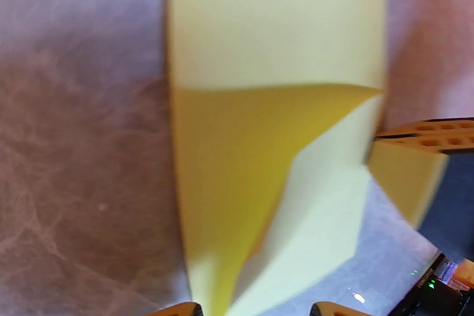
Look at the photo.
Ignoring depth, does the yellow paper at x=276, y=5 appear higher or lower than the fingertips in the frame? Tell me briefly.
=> In the frame, the yellow paper at x=276, y=5 appears higher than the fingertips.
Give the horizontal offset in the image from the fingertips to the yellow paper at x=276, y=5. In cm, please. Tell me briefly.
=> Best guess: 1.6 centimetres to the right.
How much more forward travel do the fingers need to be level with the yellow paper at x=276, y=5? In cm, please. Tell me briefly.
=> Around 3.3 centimetres to go.
